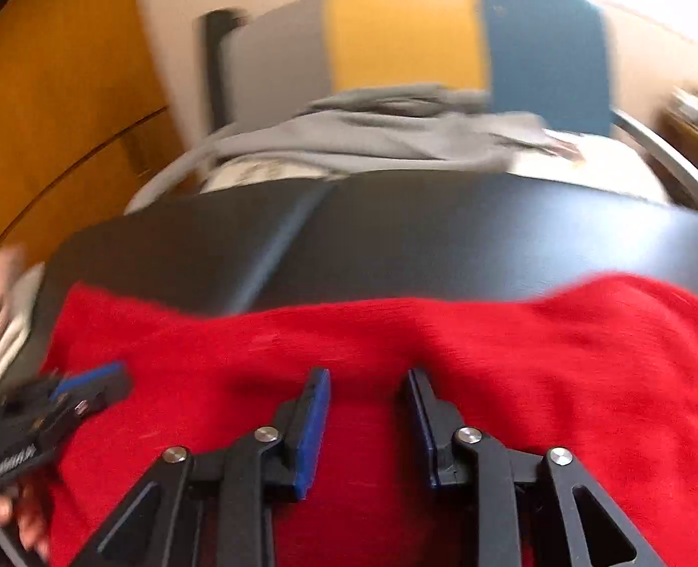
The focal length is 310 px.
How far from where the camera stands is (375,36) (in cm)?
59.7

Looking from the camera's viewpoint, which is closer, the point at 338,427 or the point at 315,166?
the point at 338,427

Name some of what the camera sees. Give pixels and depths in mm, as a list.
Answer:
- sweater (569, 369): 98 mm

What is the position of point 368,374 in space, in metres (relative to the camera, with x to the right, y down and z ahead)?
(0.007, 0.037, 0.120)

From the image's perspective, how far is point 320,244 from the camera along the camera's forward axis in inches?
9.63

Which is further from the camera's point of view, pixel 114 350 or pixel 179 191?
pixel 179 191

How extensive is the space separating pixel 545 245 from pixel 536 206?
0.056 meters

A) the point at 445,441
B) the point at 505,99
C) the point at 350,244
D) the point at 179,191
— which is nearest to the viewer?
the point at 445,441

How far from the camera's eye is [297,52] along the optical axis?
675mm

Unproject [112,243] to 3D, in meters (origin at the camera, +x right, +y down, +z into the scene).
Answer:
(-0.386, -0.068, 0.390)

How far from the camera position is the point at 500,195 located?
9.67 inches

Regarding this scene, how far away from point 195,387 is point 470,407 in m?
0.126

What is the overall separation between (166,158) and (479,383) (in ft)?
4.857

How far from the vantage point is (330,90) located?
71.9 centimetres

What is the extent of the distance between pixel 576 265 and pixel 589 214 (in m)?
0.078

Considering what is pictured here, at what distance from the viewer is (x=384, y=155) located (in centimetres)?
54.6

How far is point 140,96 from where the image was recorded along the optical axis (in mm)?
926

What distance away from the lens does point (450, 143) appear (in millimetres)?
527
